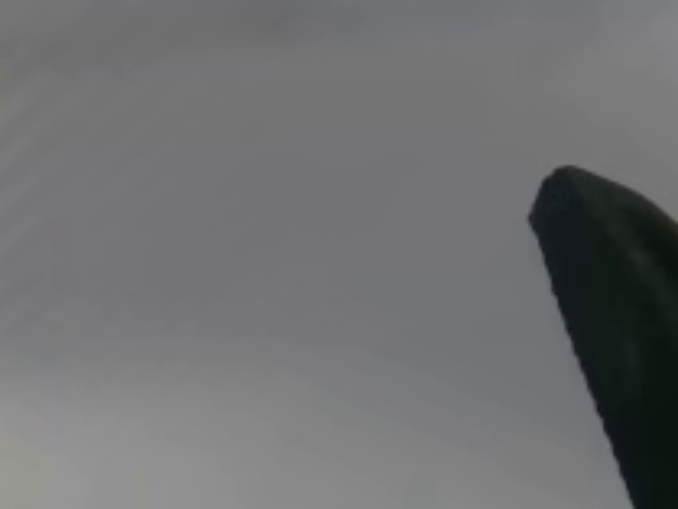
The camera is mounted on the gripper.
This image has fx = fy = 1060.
Which has the lower depth value, the spot at <290, 37> or the spot at <566, 89>?
A. the spot at <566, 89> B. the spot at <290, 37>
B
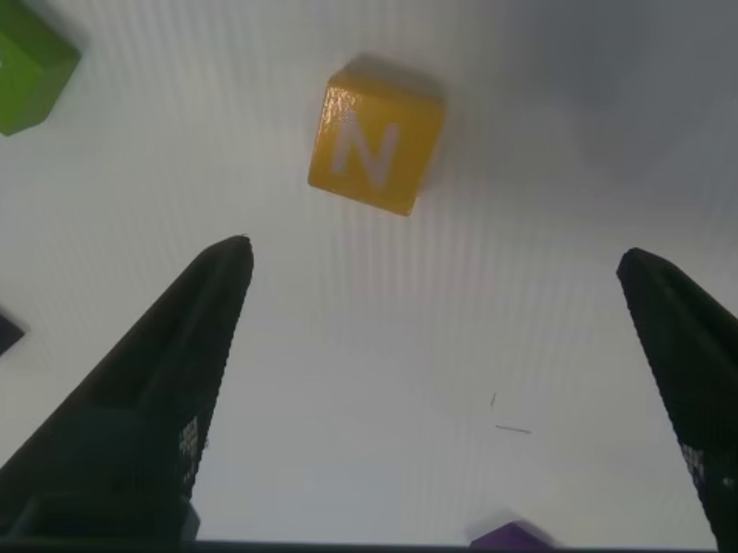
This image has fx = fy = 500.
Which has the lower depth value, the spot at <678, 519> or the spot at <269, 114>?
A. the spot at <269, 114> B. the spot at <678, 519>
A
